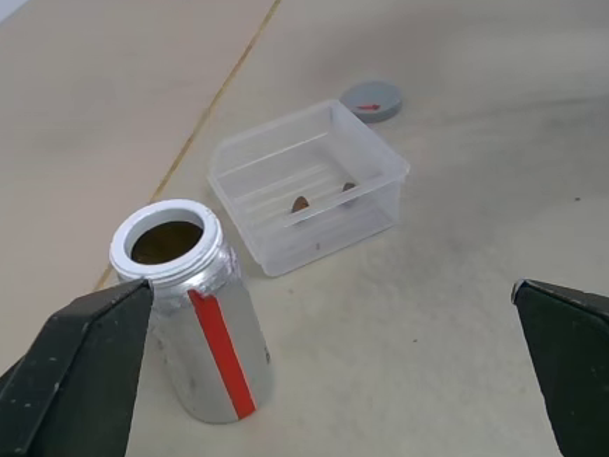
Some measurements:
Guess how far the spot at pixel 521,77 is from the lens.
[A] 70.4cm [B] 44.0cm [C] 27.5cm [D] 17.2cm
B
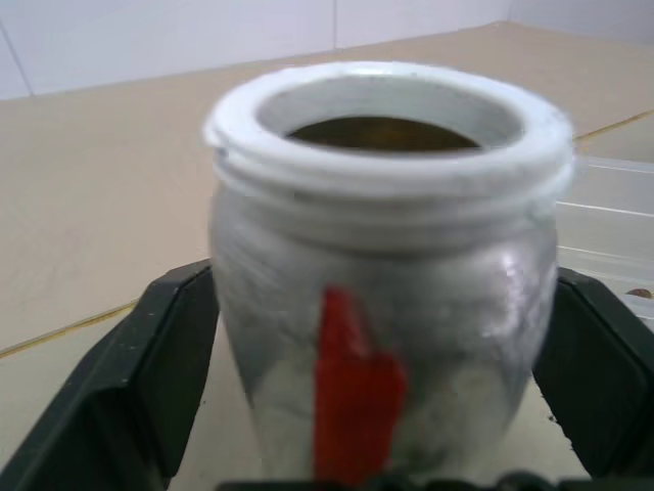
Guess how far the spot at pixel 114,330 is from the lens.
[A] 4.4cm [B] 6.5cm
B
